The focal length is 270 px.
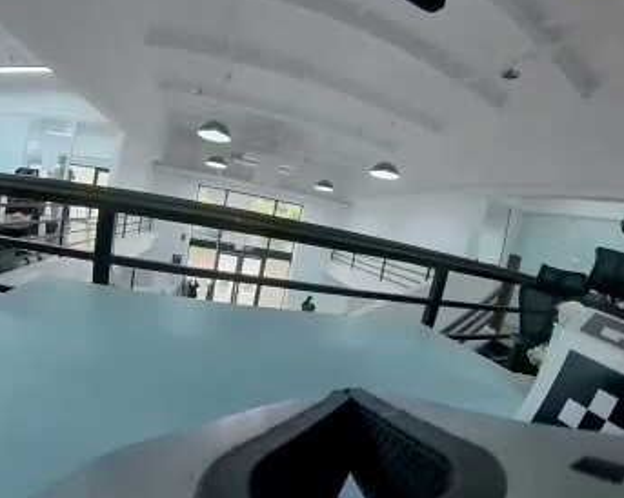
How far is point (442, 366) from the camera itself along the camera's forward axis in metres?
0.609

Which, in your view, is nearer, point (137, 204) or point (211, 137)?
point (137, 204)

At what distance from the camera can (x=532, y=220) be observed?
454.3 centimetres

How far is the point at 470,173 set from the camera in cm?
461.1

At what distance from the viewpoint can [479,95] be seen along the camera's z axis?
3.737 meters

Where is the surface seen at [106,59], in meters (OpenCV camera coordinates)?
(-2.695, -2.623, 2.653)

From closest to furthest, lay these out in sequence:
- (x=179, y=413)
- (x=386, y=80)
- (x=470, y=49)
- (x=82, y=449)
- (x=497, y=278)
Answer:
(x=82, y=449) → (x=179, y=413) → (x=497, y=278) → (x=470, y=49) → (x=386, y=80)

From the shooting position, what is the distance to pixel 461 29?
2.657 metres

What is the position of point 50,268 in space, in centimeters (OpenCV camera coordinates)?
(-312.4, 21.3, 242.9)

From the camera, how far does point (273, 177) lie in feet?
21.517

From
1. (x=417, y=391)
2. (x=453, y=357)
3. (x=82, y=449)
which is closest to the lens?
(x=82, y=449)

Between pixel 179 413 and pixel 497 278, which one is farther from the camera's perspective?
pixel 497 278

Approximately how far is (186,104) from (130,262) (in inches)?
222.88

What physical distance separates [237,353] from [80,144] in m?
5.913

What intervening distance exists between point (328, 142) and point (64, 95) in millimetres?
5467

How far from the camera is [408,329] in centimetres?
88.1

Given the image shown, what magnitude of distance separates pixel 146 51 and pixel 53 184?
14.981ft

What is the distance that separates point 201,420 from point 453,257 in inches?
50.97

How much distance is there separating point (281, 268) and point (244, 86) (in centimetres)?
437.2

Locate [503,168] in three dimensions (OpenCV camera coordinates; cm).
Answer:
(316.8, -133.7, 401.7)

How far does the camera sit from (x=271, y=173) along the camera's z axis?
6485 millimetres

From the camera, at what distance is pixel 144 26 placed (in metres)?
2.980

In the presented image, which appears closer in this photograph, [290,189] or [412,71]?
[412,71]
